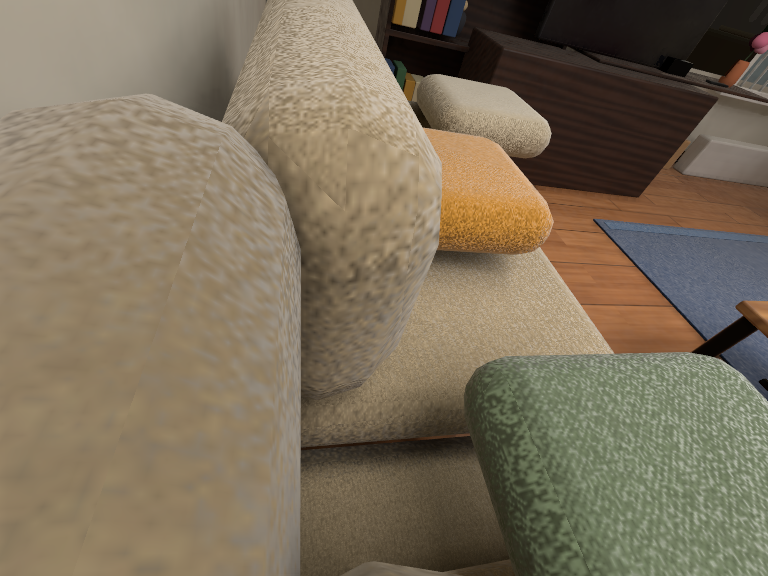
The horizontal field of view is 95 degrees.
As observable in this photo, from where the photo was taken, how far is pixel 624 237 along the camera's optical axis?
2.039 meters

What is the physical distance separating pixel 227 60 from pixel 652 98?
2.250 metres

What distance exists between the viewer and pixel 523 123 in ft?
3.223

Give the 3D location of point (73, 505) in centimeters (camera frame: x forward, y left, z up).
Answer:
(7.1, 6.3, -4.4)

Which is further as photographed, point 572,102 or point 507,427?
point 572,102

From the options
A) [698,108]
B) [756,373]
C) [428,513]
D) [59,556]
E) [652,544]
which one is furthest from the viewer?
[698,108]

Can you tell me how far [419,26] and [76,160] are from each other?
7.441 ft

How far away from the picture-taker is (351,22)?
18.12 inches

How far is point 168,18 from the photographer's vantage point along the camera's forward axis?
0.543 metres

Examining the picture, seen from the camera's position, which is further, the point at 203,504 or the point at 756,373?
the point at 756,373

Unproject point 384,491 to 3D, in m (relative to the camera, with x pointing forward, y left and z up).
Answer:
(0.542, -0.001, -0.313)

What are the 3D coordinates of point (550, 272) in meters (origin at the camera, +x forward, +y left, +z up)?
(0.833, -0.393, 0.037)

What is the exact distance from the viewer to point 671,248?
2.066m

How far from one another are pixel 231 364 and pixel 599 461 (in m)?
0.307

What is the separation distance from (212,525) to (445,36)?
2582 mm

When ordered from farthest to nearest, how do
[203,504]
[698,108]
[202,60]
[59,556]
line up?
[698,108] > [202,60] > [203,504] > [59,556]

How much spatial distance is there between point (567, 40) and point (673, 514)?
100.71 inches

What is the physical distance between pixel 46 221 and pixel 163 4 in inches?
24.14

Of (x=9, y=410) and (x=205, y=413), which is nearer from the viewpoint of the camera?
(x=9, y=410)

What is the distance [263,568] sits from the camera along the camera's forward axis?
0.318 ft

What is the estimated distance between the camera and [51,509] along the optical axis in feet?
0.229

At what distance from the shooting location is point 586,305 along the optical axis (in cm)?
154.4

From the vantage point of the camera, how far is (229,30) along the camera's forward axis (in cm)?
103.0
